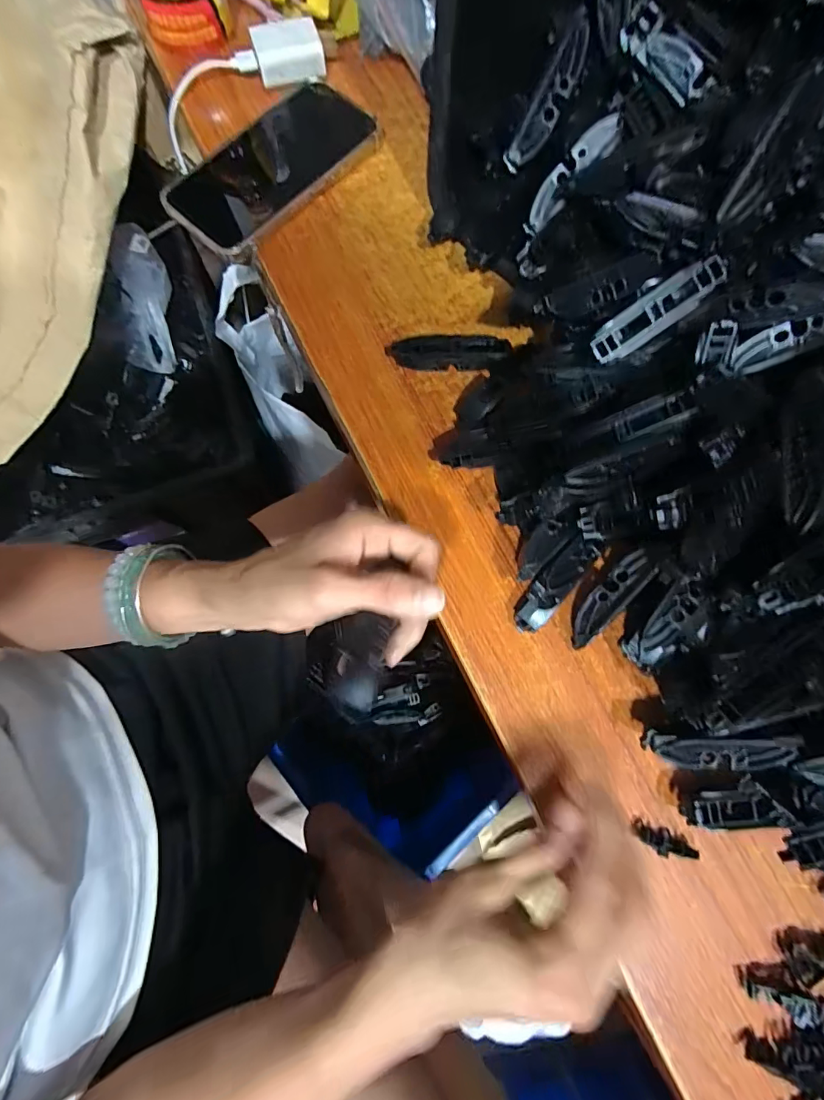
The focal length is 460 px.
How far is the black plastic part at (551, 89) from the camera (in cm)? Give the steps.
Edges: (588, 13), (511, 174)
Physical size ≈ 10.7 cm
Apparent size = sqrt((588 - 511)^2 + (174 - 13)^2) = 178 px
Depth = focal length * physical size / apparent size = 460 * 10.7 / 178 = 27.7 cm
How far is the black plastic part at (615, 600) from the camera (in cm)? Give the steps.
Edges: (652, 553), (570, 641)
Physical size ≈ 7.0 cm
Apparent size = sqrt((652 - 570)^2 + (641 - 553)^2) = 120 px
Depth = focal length * physical size / apparent size = 460 * 7.0 / 120 = 26.8 cm
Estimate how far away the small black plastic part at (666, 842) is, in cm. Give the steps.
Edges: (632, 823), (699, 859)
Physical size ≈ 4.2 cm
Apparent size = sqrt((699 - 632)^2 + (859 - 823)^2) = 76 px
Depth = focal length * physical size / apparent size = 460 * 4.2 / 76 = 25.4 cm
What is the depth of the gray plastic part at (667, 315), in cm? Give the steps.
Edges: (595, 357), (725, 260)
Physical size ≈ 9.0 cm
Apparent size = sqrt((725 - 595)^2 + (357 - 260)^2) = 162 px
Depth = focal length * physical size / apparent size = 460 * 9.0 / 162 = 25.6 cm
